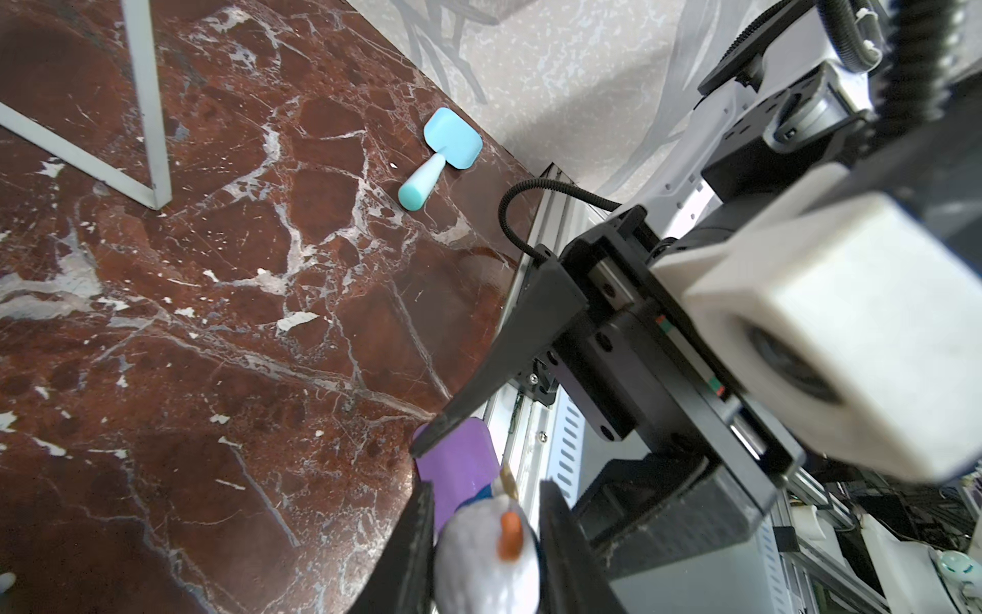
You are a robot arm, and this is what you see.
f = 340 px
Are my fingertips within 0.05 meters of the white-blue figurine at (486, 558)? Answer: yes
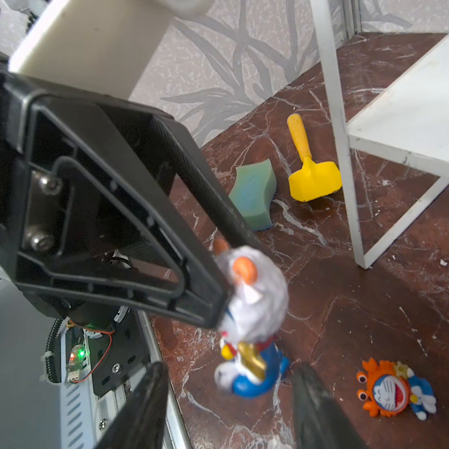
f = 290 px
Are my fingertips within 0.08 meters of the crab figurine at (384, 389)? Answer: no
